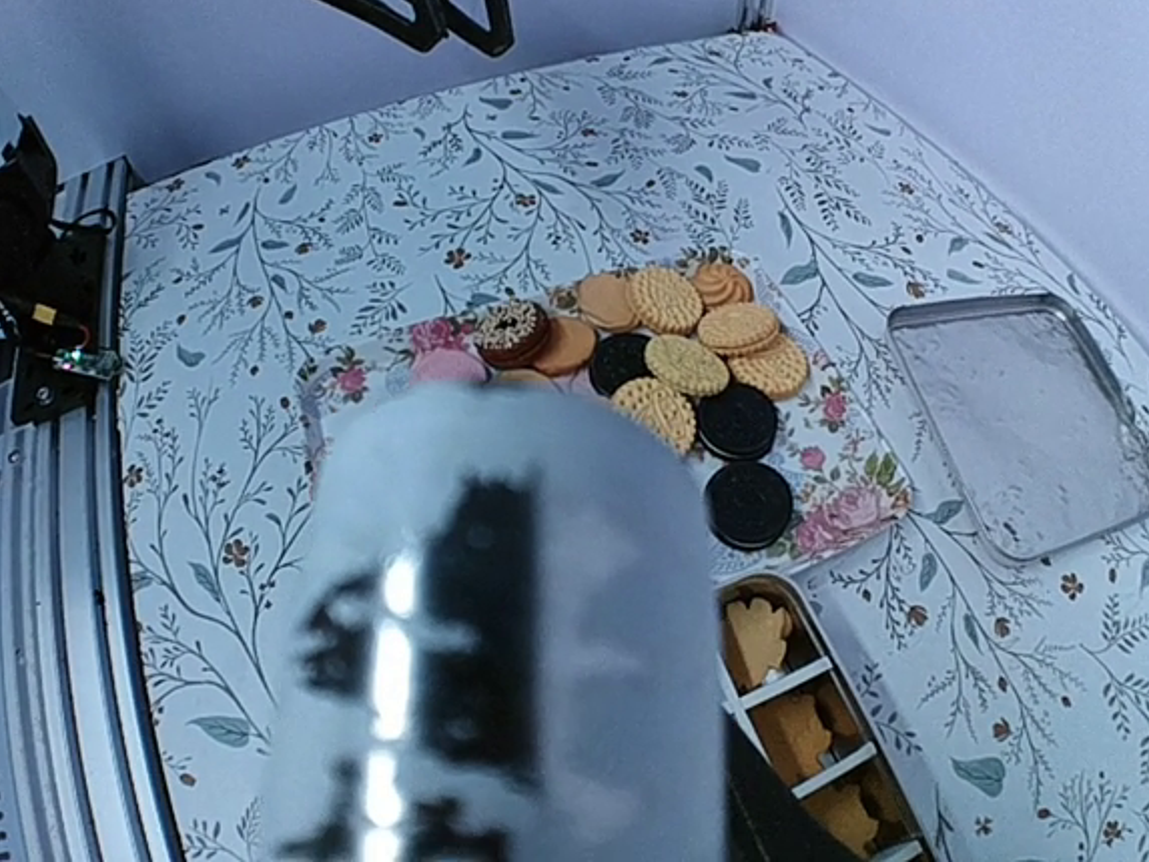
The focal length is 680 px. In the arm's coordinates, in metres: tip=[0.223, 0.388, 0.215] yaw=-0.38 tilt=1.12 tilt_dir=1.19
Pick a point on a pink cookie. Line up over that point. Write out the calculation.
Pink cookie: at (428, 361)
Spot straight below the gripper: (558, 801)
Gap right in the image ≈ -0.067 m
Gap up in the image ≈ 0.234 m
Image right, in the arm's axes = (cos(yaw), sin(yaw)) = (cos(-0.38), sin(-0.38)) = (0.929, -0.371)
Image up, in the arm's axes = (-sin(yaw), cos(yaw)) = (0.371, 0.929)
Move = gap right · image right + gap up · image up = -0.067 · (0.929, -0.371) + 0.234 · (0.371, 0.929) = (0.025, 0.242) m
New position = tip + move = (0.223, 0.388) + (0.025, 0.242) = (0.248, 0.630) m
Distance to move = √(0.025² + 0.242²) = 0.243 m
Lined up before the move (within 0.02 m)? 0.243 ≥ 0.02, so no
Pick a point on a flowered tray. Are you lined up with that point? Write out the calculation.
Flowered tray: at (847, 480)
Spot straight below the gripper: (558, 801)
Gap right in the image ≈ 0.160 m
Gap up in the image ≈ 0.149 m
Image right, in the arm's axes = (cos(yaw), sin(yaw)) = (cos(-0.38), sin(-0.38)) = (0.929, -0.371)
Image up, in the arm's axes = (-sin(yaw), cos(yaw)) = (0.371, 0.929)
Move = gap right · image right + gap up · image up = 0.160 · (0.929, -0.371) + 0.149 · (0.371, 0.929) = (0.204, 0.079) m
New position = tip + move = (0.223, 0.388) + (0.204, 0.079) = (0.427, 0.467) m
Distance to move = √(0.204² + 0.079²) = 0.219 m
Lined up (within 0.02 m)? 0.219 ≥ 0.02, so no
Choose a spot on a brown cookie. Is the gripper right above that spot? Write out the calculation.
Brown cookie: at (570, 341)
Spot straight below the gripper: (558, 801)
Gap right in the image ≈ 0.014 m
Gap up in the image ≈ 0.243 m
Image right, in the arm's axes = (cos(yaw), sin(yaw)) = (cos(-0.38), sin(-0.38)) = (0.929, -0.371)
Image up, in the arm's axes = (-sin(yaw), cos(yaw)) = (0.371, 0.929)
Move = gap right · image right + gap up · image up = 0.014 · (0.929, -0.371) + 0.243 · (0.371, 0.929) = (0.103, 0.221) m
New position = tip + move = (0.223, 0.388) + (0.103, 0.221) = (0.326, 0.609) m
Distance to move = √(0.103² + 0.221²) = 0.244 m
Lined up (within 0.02 m)? 0.244 ≥ 0.02, so no
